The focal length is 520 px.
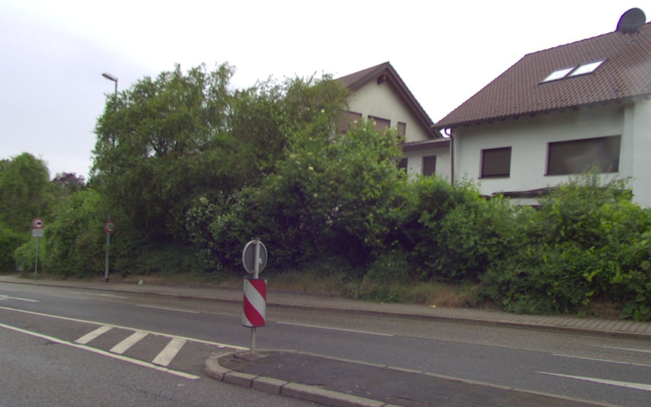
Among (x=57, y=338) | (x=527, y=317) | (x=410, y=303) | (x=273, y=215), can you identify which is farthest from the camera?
(x=273, y=215)

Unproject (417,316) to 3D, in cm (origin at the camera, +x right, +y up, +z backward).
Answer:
(235, -282, -1344)

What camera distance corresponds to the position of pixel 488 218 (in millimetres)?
14495

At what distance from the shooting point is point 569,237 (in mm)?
13339

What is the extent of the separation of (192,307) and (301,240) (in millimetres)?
4544

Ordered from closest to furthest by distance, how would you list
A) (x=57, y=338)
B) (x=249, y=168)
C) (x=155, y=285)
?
(x=57, y=338), (x=249, y=168), (x=155, y=285)

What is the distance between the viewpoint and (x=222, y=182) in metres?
22.1

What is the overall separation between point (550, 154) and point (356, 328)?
49.7ft

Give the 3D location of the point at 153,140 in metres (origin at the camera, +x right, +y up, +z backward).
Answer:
(-7.59, 2.69, -22.87)

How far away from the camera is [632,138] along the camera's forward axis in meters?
19.8

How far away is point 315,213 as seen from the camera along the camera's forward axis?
17.1 metres

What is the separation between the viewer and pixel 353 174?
1669 centimetres

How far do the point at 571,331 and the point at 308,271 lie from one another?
382 inches

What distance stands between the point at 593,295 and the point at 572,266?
773 millimetres

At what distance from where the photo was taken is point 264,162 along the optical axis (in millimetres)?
19572

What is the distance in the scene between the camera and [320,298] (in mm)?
17340

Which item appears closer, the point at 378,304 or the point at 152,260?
the point at 378,304

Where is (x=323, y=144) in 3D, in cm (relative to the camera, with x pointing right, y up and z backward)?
(-8, 209, -1939)

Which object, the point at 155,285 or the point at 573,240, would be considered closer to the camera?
the point at 573,240

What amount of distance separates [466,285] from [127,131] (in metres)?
16.8

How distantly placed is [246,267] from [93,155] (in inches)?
441

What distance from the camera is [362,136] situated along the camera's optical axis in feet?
63.9

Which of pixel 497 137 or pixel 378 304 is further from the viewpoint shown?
pixel 497 137
